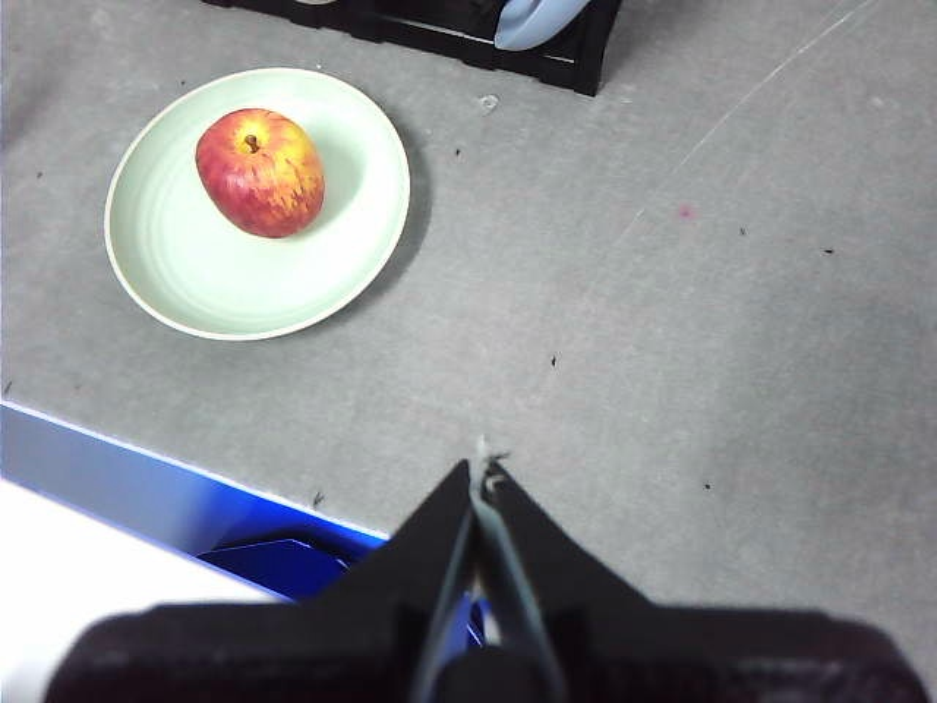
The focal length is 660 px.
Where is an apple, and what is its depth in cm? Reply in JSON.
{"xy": [261, 172], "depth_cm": 38.1}
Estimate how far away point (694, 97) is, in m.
0.46
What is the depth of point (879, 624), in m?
0.35
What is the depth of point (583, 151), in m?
0.45
